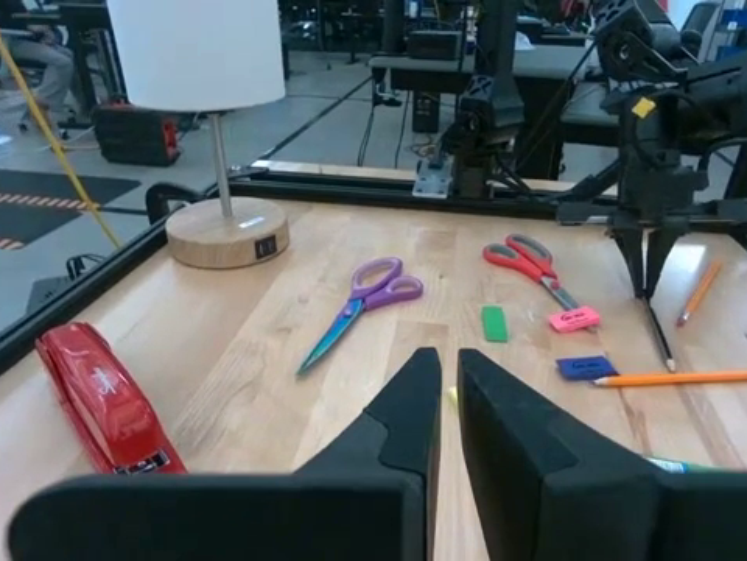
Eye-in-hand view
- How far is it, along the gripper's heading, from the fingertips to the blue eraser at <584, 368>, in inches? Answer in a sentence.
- The axial distance from the jaws to the blue eraser at <584, 368> is 11 in.
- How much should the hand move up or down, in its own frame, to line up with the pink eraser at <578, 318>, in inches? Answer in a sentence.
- The up/down offset of the pink eraser at <578, 318> from the tool axis, in the tool frame, is 5 in down.
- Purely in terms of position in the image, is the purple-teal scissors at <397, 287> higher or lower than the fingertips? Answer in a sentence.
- The purple-teal scissors at <397, 287> is higher in the image.
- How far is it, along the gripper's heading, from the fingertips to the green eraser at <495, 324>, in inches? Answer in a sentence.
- The axial distance from the jaws to the green eraser at <495, 324> is 13 in.
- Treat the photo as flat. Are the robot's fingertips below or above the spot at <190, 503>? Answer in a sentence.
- In the photo, the robot's fingertips are above the spot at <190, 503>.
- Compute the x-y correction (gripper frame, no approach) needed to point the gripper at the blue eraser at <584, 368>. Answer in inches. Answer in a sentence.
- The alignment correction needed for the blue eraser at <584, 368> in the end effector's frame is 5 in right and 6 in down.
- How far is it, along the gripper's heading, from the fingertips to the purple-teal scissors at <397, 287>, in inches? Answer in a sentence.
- The axial distance from the jaws to the purple-teal scissors at <397, 287> is 16 in.
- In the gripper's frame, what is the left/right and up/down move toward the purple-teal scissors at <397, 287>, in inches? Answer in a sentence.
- The alignment correction needed for the purple-teal scissors at <397, 287> in the end effector's frame is 1 in left and 5 in down.
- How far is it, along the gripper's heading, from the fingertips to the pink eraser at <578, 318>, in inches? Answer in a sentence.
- The axial distance from the jaws to the pink eraser at <578, 318> is 13 in.
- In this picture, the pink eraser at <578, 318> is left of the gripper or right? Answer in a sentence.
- To grasp the pink eraser at <578, 318>, the jaws have to slide right.
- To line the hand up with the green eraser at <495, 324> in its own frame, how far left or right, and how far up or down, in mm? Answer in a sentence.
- Aligning the claw with the green eraser at <495, 324> in the gripper frame takes 74 mm right and 140 mm down.
